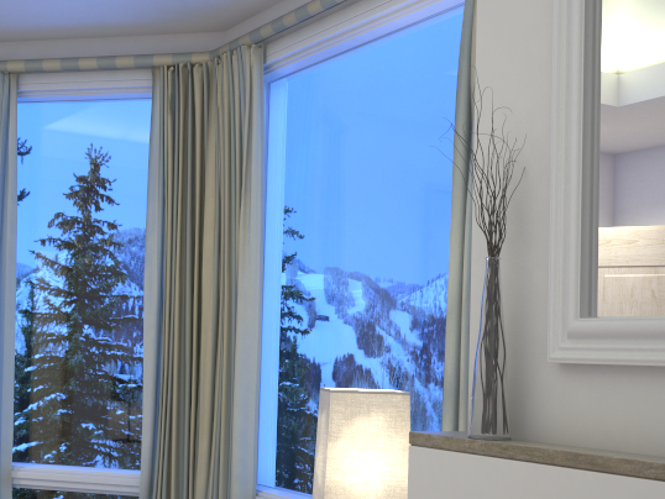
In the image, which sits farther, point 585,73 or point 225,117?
point 225,117

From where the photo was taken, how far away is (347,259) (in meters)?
3.48

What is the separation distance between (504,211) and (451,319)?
696mm

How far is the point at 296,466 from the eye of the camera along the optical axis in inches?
143

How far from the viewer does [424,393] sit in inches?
122

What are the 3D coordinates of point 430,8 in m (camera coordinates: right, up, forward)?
(0.27, 0.68, 3.17)

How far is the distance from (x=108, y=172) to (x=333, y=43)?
1.18 meters

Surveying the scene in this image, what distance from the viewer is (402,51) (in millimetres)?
3333

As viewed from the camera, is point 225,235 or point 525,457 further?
point 225,235

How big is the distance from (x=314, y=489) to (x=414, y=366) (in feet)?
2.01

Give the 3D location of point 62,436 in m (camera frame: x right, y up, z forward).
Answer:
(-1.05, -0.73, 4.18)

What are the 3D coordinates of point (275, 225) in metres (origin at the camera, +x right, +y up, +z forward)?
(-0.20, 0.08, 3.88)

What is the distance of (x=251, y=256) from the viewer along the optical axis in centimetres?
377

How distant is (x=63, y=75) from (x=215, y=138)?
711 mm

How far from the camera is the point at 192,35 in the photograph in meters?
4.18

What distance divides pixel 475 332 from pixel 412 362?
3.07 feet

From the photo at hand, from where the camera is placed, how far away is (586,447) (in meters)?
1.98

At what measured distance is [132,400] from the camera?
415 cm

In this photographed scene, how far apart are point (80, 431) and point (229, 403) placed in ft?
2.34

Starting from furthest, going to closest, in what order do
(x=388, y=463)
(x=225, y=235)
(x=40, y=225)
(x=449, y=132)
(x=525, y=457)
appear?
(x=40, y=225), (x=225, y=235), (x=449, y=132), (x=388, y=463), (x=525, y=457)

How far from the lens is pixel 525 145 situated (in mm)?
2174

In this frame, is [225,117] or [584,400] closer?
[584,400]

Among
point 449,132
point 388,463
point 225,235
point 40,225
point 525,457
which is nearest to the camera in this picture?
point 525,457
